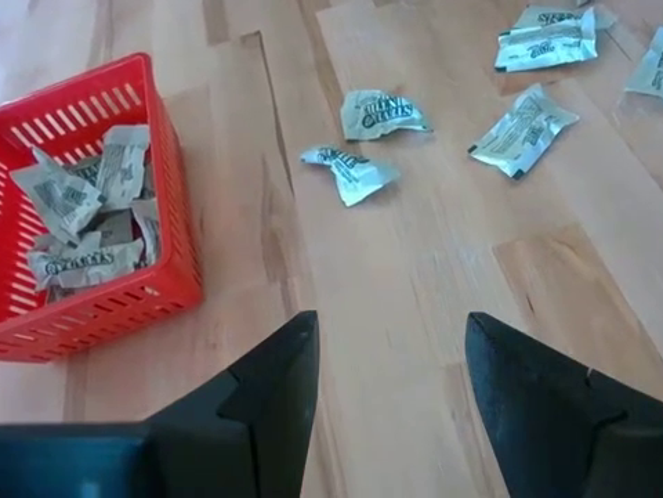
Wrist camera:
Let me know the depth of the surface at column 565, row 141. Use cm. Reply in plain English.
The depth is 23.0 cm.
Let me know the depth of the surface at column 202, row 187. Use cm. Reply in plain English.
The depth is 27.2 cm.
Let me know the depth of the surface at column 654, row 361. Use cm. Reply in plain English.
The depth is 16.9 cm.
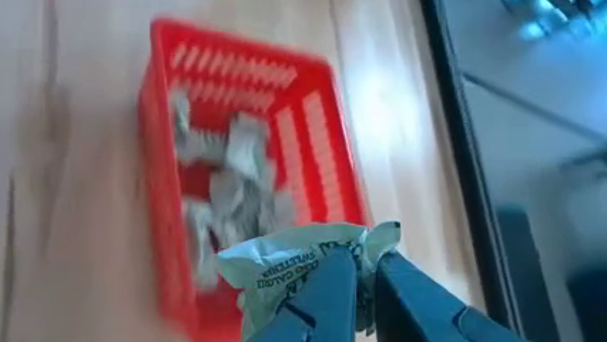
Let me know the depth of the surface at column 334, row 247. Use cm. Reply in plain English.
The depth is 10.9 cm.
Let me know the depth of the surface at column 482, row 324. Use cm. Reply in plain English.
The depth is 6.6 cm.
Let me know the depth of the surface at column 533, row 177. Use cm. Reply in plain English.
The depth is 250.5 cm.
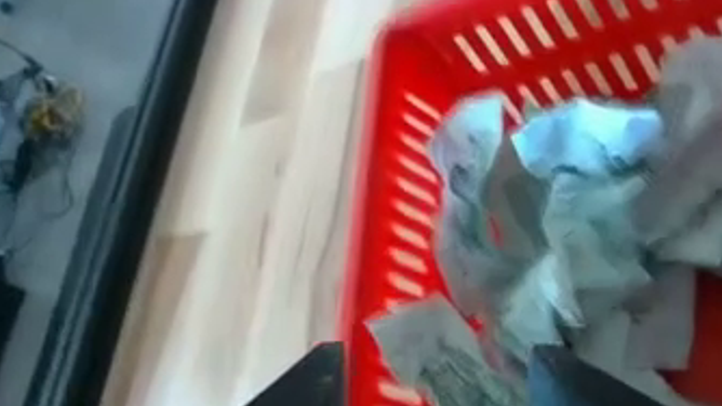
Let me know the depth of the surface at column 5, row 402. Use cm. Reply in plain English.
The depth is 223.0 cm.
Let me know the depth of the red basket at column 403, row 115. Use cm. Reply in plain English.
The depth is 19.9 cm.
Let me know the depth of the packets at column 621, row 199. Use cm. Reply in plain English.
The depth is 15.0 cm.
